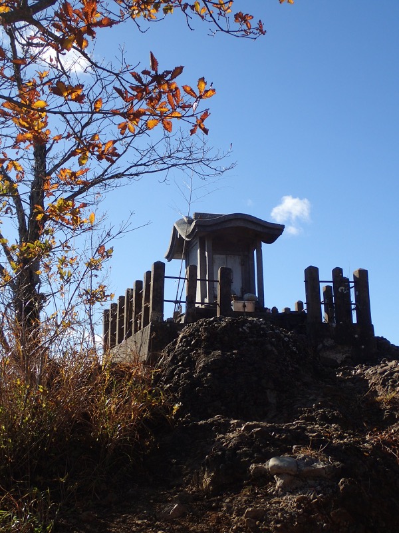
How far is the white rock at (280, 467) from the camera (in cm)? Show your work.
Endpoints: (267, 466), (297, 466)
Real size ≈ 20.2 cm
Size in pixels = 297 - 267 = 30 px
Focal length ≈ 620 px
Distance = focal length * real size / size in pixels = 620 * 20.2 / 30 = 417.5 cm
